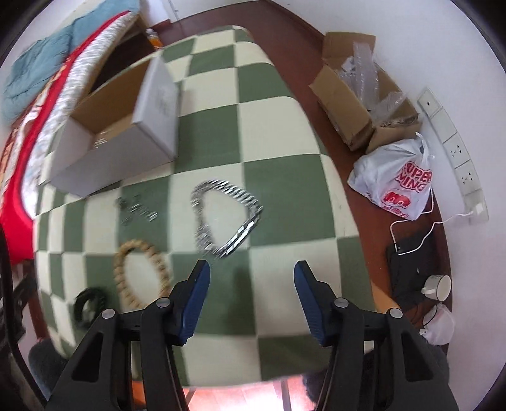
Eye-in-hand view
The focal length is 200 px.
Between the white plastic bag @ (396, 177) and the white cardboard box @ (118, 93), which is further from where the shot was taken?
white plastic bag
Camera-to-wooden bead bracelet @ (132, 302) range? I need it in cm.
16.6
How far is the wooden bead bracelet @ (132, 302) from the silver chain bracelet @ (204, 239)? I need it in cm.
11.2
